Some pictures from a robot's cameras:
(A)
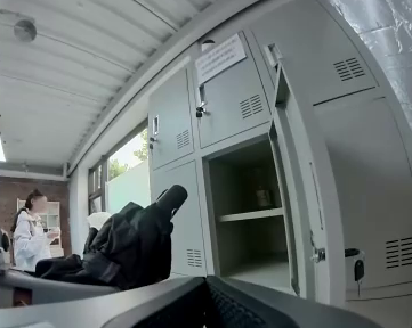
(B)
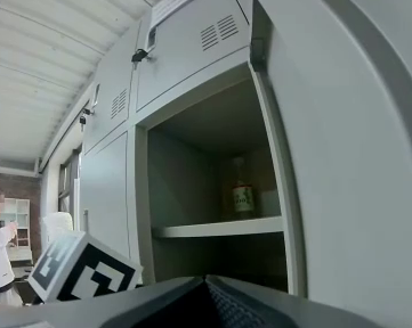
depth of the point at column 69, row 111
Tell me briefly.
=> 7 ft or so.
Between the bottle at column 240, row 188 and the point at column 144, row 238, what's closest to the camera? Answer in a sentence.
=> That would be the point at column 144, row 238.
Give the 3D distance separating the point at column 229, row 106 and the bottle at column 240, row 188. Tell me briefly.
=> Around 1 ft.
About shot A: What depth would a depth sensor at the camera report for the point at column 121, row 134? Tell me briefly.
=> 9 ft, roughly.
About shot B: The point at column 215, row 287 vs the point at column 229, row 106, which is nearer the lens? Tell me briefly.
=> Looks like the point at column 215, row 287.
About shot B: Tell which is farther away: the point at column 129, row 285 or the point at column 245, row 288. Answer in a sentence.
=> The more distant is the point at column 129, row 285.
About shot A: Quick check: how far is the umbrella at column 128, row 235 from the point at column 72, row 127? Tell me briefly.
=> Roughly 11 ft in a straight line.
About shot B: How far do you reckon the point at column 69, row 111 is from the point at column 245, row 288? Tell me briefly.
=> Somewhere around 10 ft.
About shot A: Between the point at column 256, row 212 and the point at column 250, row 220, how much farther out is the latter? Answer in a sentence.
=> It's 1 ft deeper.
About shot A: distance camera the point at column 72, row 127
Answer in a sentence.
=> The depth is 9 ft.
